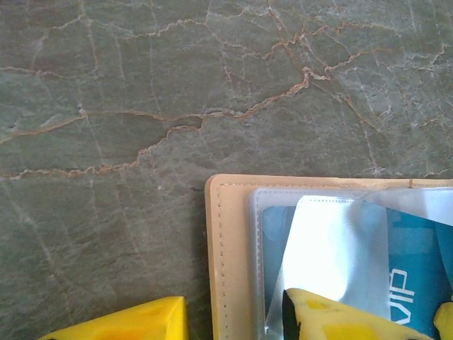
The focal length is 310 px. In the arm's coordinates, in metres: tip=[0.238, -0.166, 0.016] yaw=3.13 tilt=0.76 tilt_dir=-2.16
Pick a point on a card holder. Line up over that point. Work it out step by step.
Card holder: at (230, 261)
Where the gripper would land: (226, 303)
Error right in the picture ≈ 0.002 m
Error up in the picture ≈ 0.013 m
Picture right, in the arm's axes = (cos(yaw), sin(yaw)) = (cos(3.13), sin(3.13)) = (-1.000, 0.012)
Picture up, in the arm's axes = (-sin(yaw), cos(yaw)) = (-0.012, -1.000)
Move = error right × picture right + error up × picture up = 0.002 × (-1.000, 0.012) + 0.013 × (-0.012, -1.000) = (-0.002, -0.013) m
New position = tip + move = (0.238, -0.166) + (-0.002, -0.013) = (0.236, -0.179) m
Distance to move = √((-0.002)² + (-0.013)²) = 0.013 m
Lined up already (within 0.02 m)? 0.013 < 0.02, so yes
